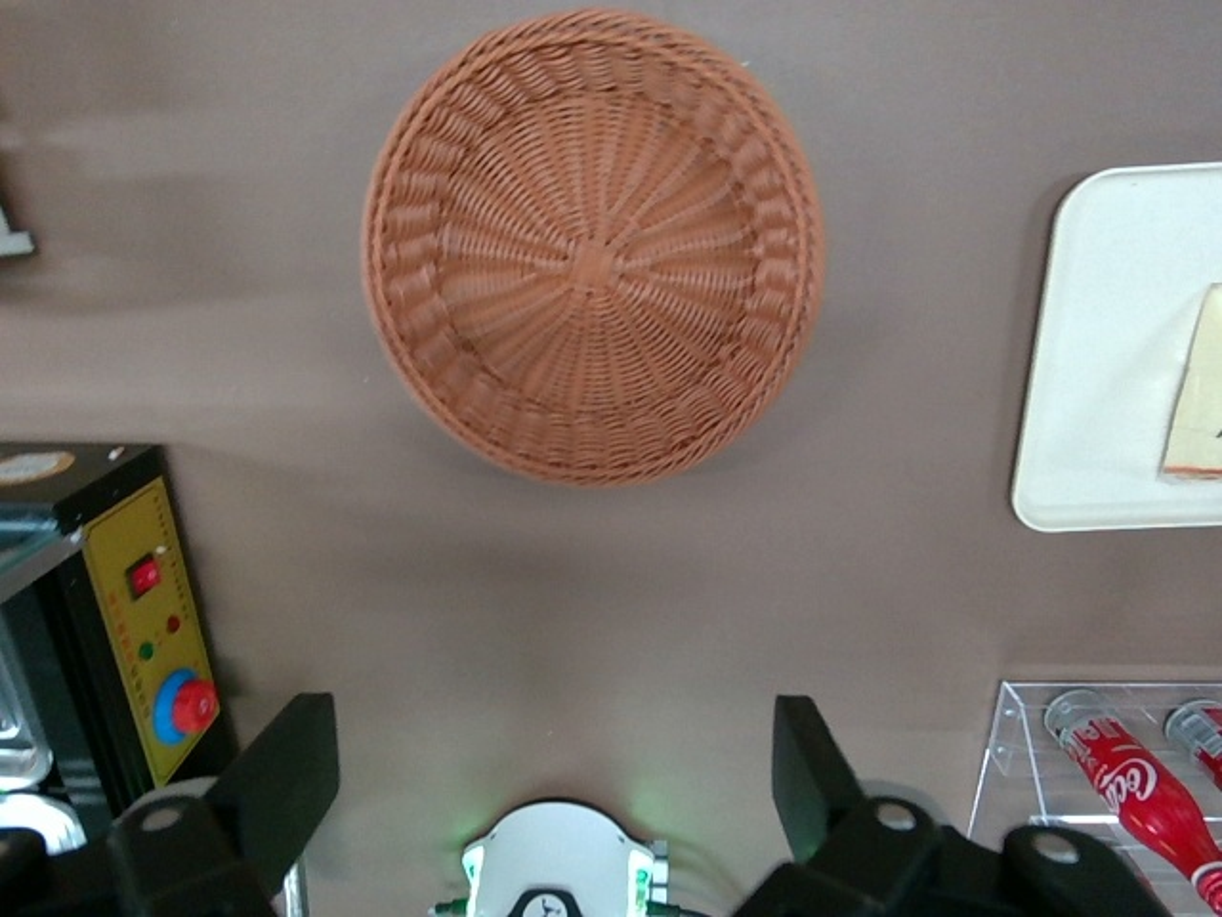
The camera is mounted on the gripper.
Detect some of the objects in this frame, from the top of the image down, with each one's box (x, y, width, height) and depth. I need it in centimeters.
- round wicker basket: [363, 10, 460, 475], 50.3 cm
- white rectangular tray: [1012, 162, 210, 369], 50.6 cm
- black and yellow machine: [0, 443, 237, 396], 52.1 cm
- clear plastic bin: [968, 682, 254, 235], 67.9 cm
- red bottle: [1044, 690, 178, 225], 52.4 cm

